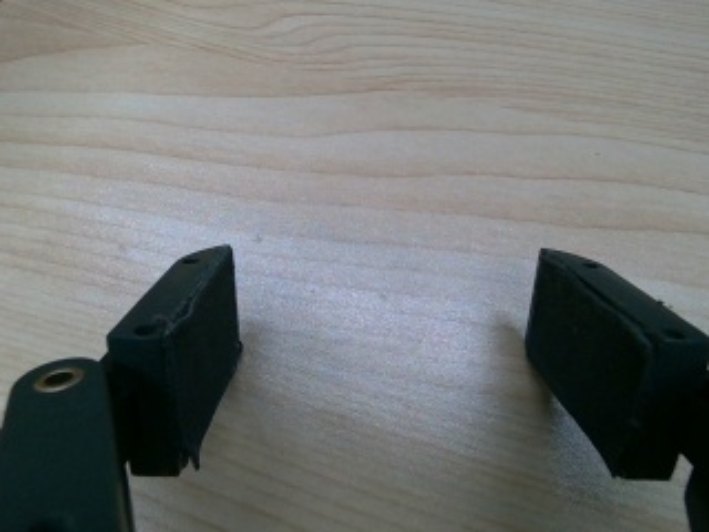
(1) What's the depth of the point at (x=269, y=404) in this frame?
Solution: 99 millimeters, roughly.
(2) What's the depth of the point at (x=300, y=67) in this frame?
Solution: 148 millimeters, roughly.
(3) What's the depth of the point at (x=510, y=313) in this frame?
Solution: 110 millimeters, roughly.
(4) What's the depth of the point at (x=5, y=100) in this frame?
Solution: 139 millimeters, roughly.
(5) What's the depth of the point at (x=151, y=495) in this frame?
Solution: 89 millimeters, roughly.
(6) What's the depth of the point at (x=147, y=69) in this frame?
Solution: 146 millimeters, roughly.
